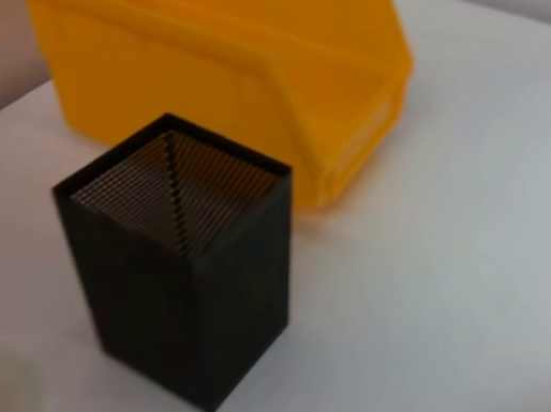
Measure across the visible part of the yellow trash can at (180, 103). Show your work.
True size ≈ 22.9 cm
Opposite edges: (61, 103), (401, 103)
Size in the image = 401 - 61 = 340 px
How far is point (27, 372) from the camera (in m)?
0.326
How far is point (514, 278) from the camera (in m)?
0.396
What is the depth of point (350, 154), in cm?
39.7
